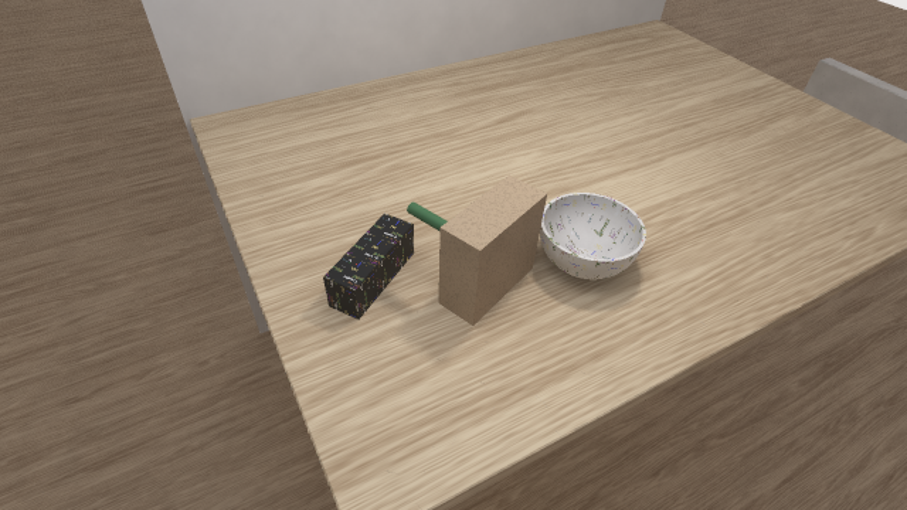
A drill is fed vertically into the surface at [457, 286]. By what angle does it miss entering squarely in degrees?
90 deg

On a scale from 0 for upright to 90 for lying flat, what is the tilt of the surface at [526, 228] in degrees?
0 deg

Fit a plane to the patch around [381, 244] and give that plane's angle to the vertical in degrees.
89 deg

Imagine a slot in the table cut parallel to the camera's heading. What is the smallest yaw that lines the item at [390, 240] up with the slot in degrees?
25 deg

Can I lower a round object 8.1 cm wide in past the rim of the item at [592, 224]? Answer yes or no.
Yes

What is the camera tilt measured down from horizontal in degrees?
44 deg

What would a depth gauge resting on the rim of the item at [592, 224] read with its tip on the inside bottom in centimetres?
7.7 cm

